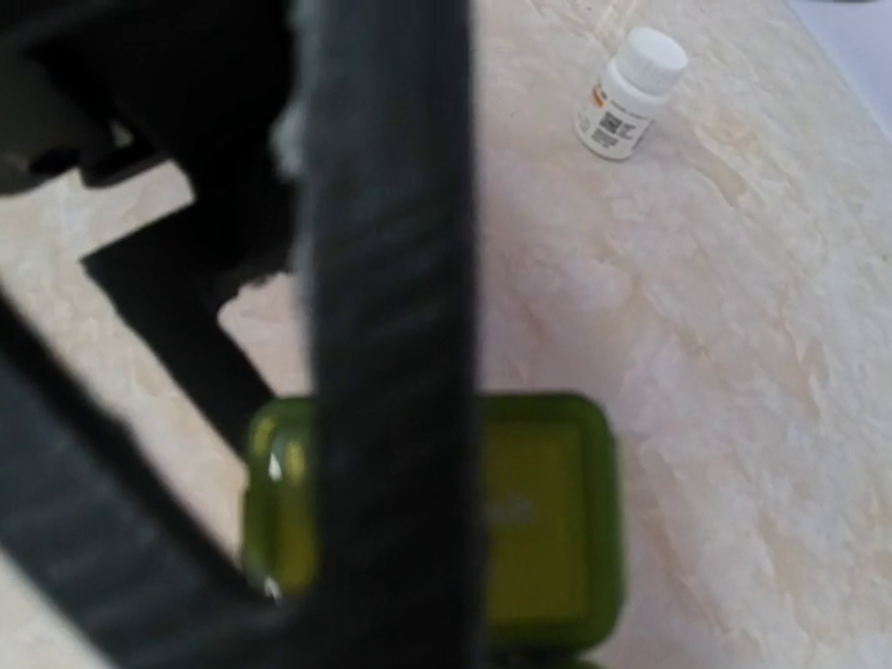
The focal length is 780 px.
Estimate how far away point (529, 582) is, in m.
0.080
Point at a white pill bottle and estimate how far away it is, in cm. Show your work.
Position in the image: (629, 93)
Edges: (591, 149), (669, 37)
Apparent size = sqrt((669 - 591)^2 + (149 - 37)^2) = 136 px
Actual size ≈ 6.4 cm
Depth = focal length * actual size / apparent size = 780 * 6.4 / 136 = 36.7 cm
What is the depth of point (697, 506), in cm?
28.1
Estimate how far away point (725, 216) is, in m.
0.375
